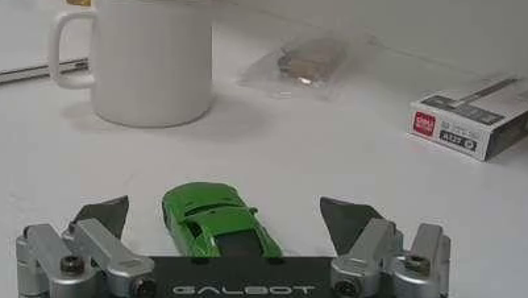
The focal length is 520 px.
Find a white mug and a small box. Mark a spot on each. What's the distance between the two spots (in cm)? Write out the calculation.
White mug: at (149, 77), depth ≈ 34.9 cm
Small box: at (477, 119), depth ≈ 33.9 cm
Gap across the image ≈ 21.9 cm
Depth gap = 34.9 − 33.9 = 1.0 cm
Total distance = √(gap across the image² + depth gap²) = √(21.9² + 1.0²) = 21.9 cm
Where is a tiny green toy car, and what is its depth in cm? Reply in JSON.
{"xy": [208, 220], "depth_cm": 21.9}
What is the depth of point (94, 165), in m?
0.307
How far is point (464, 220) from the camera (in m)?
0.268
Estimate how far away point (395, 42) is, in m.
0.572
